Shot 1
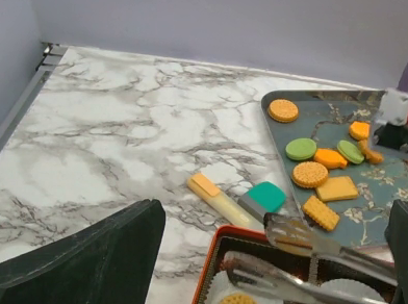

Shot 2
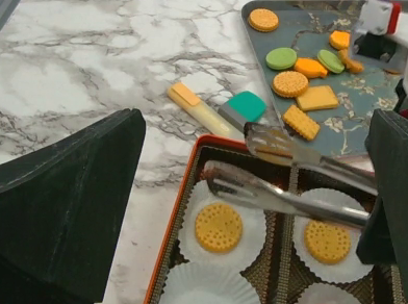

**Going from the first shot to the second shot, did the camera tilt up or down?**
Down.

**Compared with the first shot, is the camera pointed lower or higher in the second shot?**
Lower.

